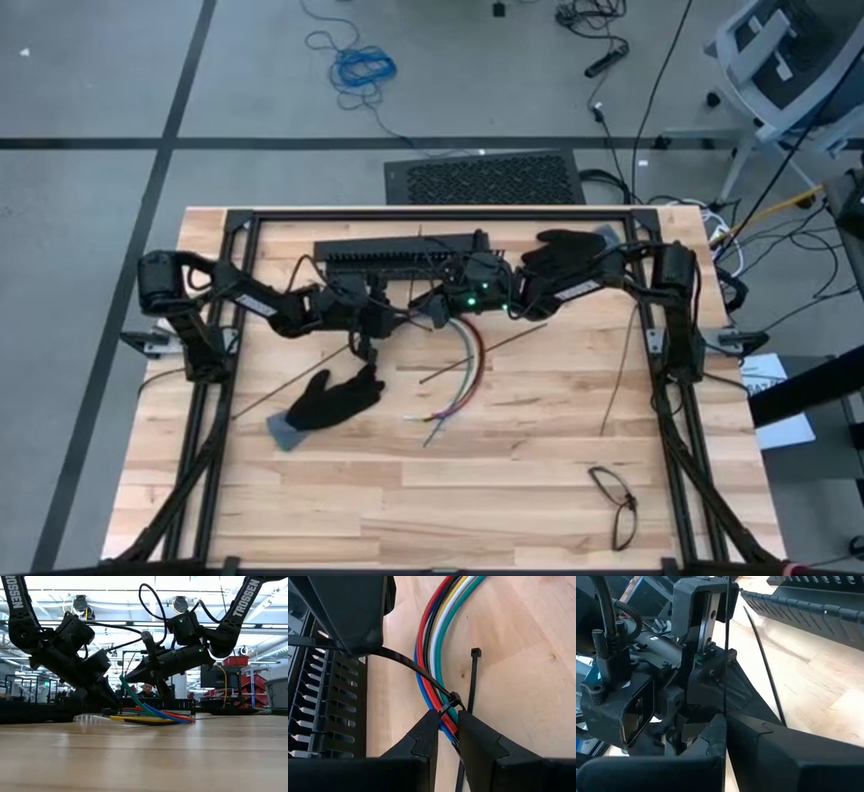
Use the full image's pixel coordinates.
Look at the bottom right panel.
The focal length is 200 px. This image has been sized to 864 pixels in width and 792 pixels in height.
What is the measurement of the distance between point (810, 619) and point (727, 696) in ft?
0.334

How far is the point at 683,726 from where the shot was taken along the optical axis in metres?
0.174

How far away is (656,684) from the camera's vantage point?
15.5 centimetres

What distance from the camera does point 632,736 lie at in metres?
0.144

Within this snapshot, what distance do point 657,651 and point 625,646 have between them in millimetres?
44

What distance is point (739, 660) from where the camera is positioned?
274 mm

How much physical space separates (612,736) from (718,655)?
0.101m

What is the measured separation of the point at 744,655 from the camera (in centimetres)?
27.0

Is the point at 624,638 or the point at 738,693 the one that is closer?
the point at 624,638

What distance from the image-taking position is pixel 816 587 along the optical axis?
0.727 feet

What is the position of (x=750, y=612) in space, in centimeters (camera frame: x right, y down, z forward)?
(4.8, -11.3, 31.1)

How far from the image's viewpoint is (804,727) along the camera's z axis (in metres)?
0.166

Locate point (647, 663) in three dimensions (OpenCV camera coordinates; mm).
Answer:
(-58, -16, 151)

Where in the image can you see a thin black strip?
(727, 631)

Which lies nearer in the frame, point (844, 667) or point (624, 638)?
point (624, 638)

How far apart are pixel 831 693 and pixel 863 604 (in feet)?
0.277

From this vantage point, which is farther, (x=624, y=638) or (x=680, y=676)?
(x=680, y=676)

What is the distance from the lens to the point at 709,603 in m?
0.132
